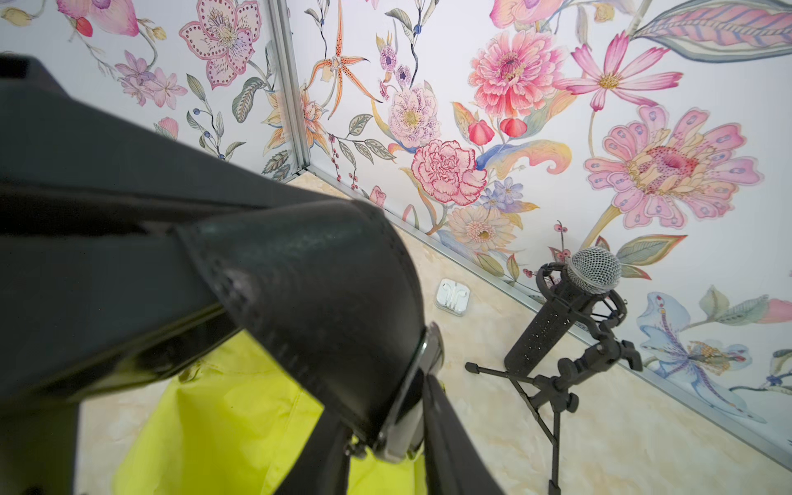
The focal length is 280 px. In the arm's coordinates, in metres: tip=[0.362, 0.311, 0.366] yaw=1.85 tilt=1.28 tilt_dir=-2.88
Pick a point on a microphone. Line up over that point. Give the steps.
Microphone: at (592, 270)
Going straight down, the gripper lands: below the image
Offset right in the image ≈ 0.237 m
Offset up in the image ≈ 0.168 m
Image right, in the arm's axes = (cos(yaw), sin(yaw)) = (cos(1.85), sin(1.85)) = (-0.276, 0.961)
Image up, in the arm's axes = (-sin(yaw), cos(yaw)) = (-0.961, -0.276)
Move = offset right * image right + offset up * image up = 0.237 * (-0.276, 0.961) + 0.168 * (-0.961, -0.276) = (-0.227, 0.181) m
Goal = tip + move = (0.362, 0.311) + (-0.227, 0.181) = (0.135, 0.492) m
Length of the move = sqrt((-0.227)^2 + 0.181^2) = 0.290 m
Lined up before the move (within 0.02 m)? 0.290 >= 0.02, so no
